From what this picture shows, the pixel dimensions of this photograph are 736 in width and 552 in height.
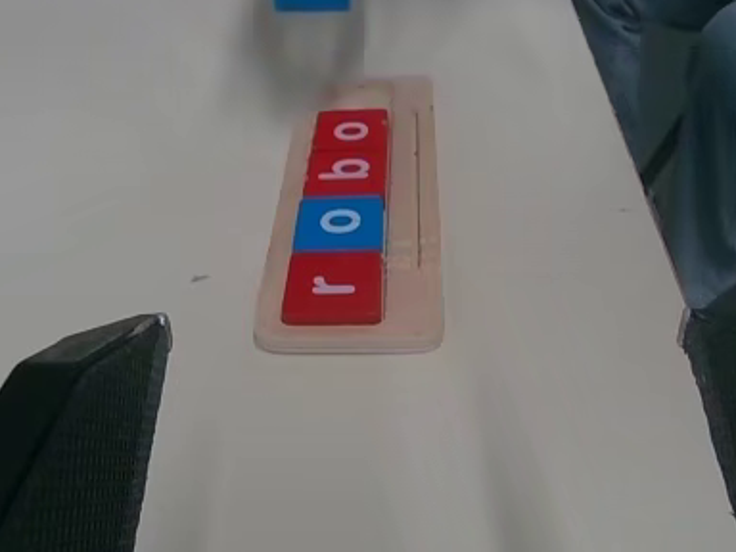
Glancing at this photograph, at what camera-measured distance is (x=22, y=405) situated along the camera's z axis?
0.07m

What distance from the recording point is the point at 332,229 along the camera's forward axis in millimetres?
259

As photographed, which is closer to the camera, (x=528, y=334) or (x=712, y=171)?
(x=528, y=334)

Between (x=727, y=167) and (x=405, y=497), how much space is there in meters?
0.88

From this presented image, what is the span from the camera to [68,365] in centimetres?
7.6

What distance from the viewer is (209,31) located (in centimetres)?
39.5

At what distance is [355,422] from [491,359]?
0.144ft

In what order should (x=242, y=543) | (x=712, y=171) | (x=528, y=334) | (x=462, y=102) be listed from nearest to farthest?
1. (x=242, y=543)
2. (x=528, y=334)
3. (x=462, y=102)
4. (x=712, y=171)

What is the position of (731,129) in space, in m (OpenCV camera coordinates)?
(0.441, -0.178, 0.914)

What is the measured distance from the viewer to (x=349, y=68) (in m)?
0.35

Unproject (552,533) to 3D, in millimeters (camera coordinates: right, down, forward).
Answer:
(43, 61, 178)

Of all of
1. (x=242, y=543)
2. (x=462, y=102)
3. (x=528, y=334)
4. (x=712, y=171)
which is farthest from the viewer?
(x=712, y=171)

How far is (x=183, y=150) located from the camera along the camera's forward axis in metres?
0.31

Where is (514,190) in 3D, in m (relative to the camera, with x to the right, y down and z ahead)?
(0.054, -0.031, 0.277)

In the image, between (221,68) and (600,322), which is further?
(221,68)

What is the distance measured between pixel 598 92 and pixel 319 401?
19.7 cm

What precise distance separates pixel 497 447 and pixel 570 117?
0.17 meters

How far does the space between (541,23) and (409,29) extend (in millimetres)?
66

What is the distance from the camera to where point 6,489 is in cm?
6.2

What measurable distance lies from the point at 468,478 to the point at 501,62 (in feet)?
0.72

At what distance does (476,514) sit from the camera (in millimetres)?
183

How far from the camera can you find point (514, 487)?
18.8 cm
